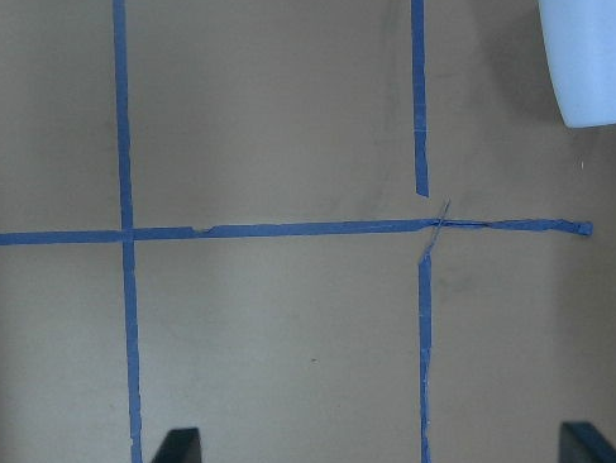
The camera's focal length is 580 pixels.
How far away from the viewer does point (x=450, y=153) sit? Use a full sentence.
The distance from the camera to point (x=450, y=153) is 0.470 m.
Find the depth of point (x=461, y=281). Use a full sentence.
From the viewpoint of this photo, point (x=461, y=281) is 0.475 m away.
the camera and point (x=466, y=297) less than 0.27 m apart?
no
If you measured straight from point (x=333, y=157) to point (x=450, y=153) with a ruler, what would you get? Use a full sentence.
Between point (x=333, y=157) and point (x=450, y=153), the distance is 0.096 m.
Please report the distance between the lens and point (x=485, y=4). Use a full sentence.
In this image, the depth of point (x=485, y=4) is roughly 0.460 m.
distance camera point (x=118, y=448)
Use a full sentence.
Point (x=118, y=448) lies at roughly 0.510 m from the camera.
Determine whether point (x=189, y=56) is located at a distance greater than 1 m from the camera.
no
